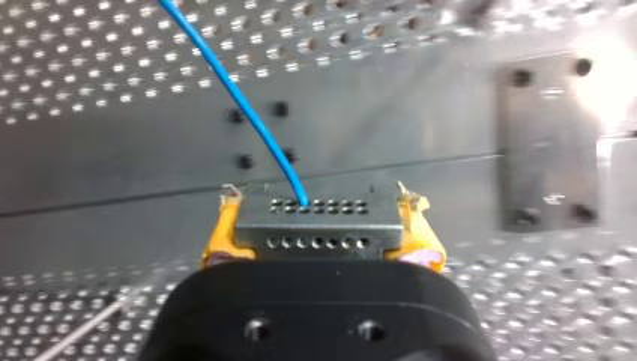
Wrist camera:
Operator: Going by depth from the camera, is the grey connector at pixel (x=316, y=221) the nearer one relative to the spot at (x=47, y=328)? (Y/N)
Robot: Y
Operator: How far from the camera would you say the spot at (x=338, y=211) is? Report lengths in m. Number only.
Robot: 0.118
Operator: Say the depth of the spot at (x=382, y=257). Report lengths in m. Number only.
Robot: 0.116
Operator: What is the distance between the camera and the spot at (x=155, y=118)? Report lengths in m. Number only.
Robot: 0.324
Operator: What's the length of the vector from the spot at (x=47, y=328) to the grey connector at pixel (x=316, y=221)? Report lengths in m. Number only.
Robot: 0.372
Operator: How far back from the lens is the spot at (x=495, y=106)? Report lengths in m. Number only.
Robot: 0.280
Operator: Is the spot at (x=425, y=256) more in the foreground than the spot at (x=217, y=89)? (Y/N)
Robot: Y
